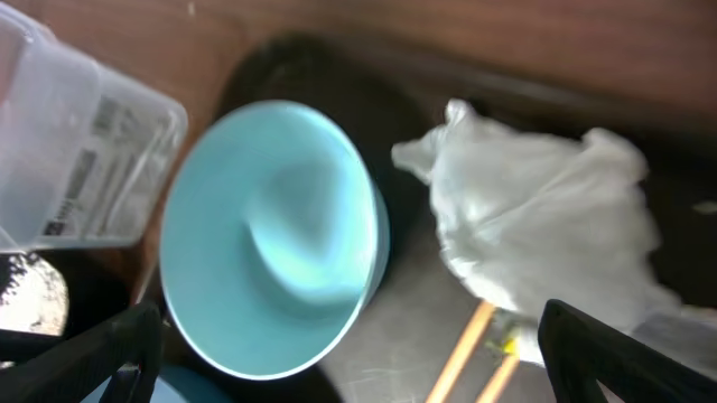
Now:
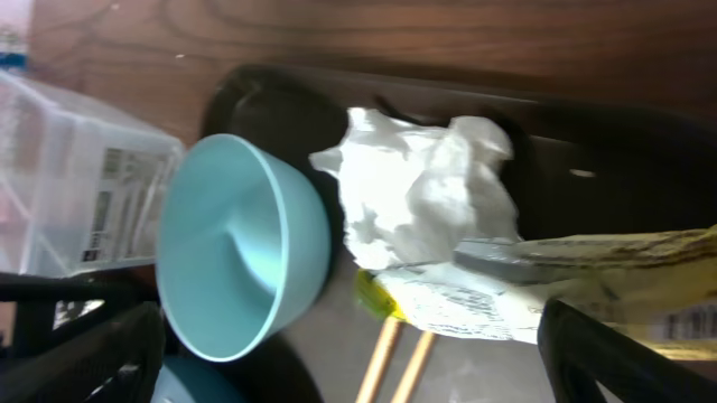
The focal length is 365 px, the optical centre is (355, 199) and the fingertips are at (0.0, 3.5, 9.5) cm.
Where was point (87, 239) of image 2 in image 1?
[56, 206]
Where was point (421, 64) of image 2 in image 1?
[521, 67]
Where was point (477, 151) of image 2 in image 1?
[620, 171]
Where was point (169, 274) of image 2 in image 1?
[172, 266]
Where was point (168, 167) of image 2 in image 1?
[167, 133]
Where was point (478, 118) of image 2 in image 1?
[616, 134]
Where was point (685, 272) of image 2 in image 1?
out of view
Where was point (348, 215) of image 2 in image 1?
[441, 223]
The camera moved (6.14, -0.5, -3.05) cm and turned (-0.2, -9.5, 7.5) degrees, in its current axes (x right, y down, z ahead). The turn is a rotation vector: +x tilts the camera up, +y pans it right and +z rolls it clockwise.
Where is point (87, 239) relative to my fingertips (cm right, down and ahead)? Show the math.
In image 1: (56, 206)
Lens distortion: small
Without the rotation = (56, 206) rotated by (0.2, 9.5, -7.5) degrees = (149, 235)
Shift in x = 149 − 87 = 62 px
Pixels from centre = 149 − 355 = -206 px
Depth = (focal length × move right − pixels from centre × move ahead) / shift = (365 × 6.14 − (-206) × (-3.05)) / 62 = (2241.1 − 628.3) / 62 = 1612.8 / 62 = 26.0 cm
Right of the camera ≈ -19.3 cm
Down from the camera ≈ 2.8 cm
From the fingertips = (right, down, depth) − fingertips = (-19.3, 2.8, 26.0) − (0.0, 3.5, 9.5) = (-19.3, -0.7, 16.5) cm
Between the fingers? no
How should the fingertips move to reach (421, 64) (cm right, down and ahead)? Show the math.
In image 1: (521, 67)
Lens distortion: small
Without the rotation = (521, 67) rotated by (0.2, 9.5, -7.5) degrees = (579, 27)
Shift in x = 579 − 421 = 158 px
Pixels from centre = 579 − 355 = 224 px
Depth = (focal length × move right − pixels from centre × move ahead) / shift = (365 × 6.14 − 224 × (-3.05)) / 158 = (2241.1 − (-683.2)) / 158 = 2924.3 / 158 = 18.5 cm
Right of the camera = (x − centre x) × depth / focal length = (421 − 355) × 18.5 / 365 = 3.3 cm
Down from the camera = (y − centre y) × depth / focal length = (64 − 199) × 18.5 / 365 = -6.8 cm
From the fingertips = (right, down, depth) − fingertips = (3.3, -6.8, 18.5) − (0.0, 3.5, 9.5) = (3.3, -10.3, 9.0) cm
Between the fingers? no
